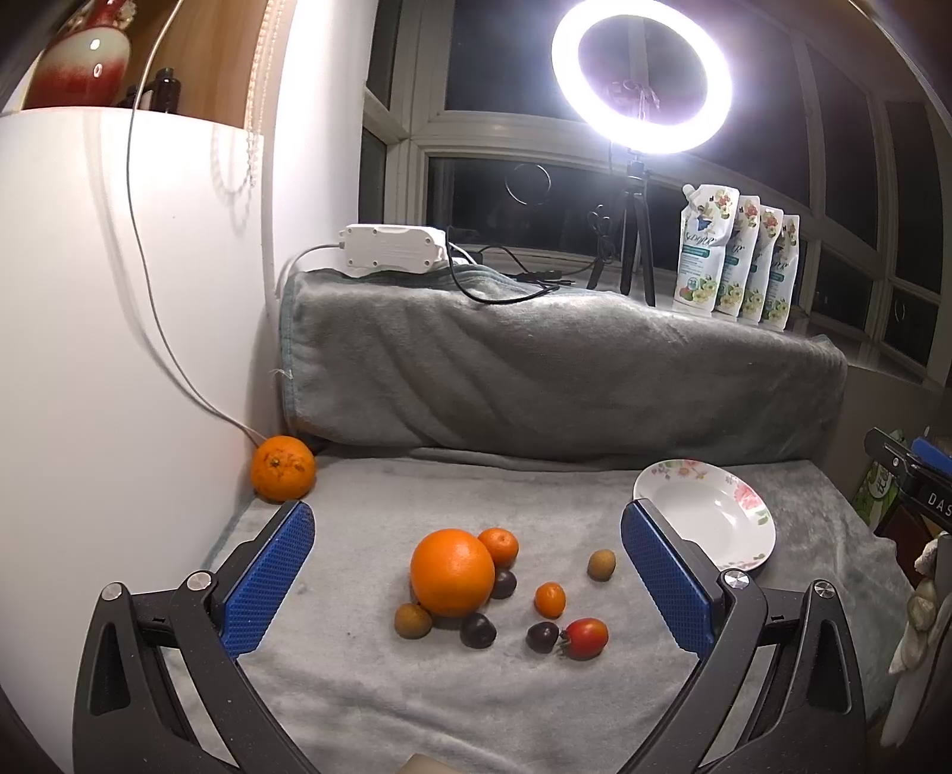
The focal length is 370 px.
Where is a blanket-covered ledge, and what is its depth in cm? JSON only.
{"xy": [535, 369], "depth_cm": 37.3}
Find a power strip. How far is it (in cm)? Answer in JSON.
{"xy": [390, 249], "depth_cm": 38.1}
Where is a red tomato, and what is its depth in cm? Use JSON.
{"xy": [584, 637], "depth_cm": 20.8}
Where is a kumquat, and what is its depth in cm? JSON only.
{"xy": [549, 599], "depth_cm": 24.9}
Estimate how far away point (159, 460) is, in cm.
21.3
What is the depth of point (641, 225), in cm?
41.9
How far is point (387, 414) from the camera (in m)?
0.42
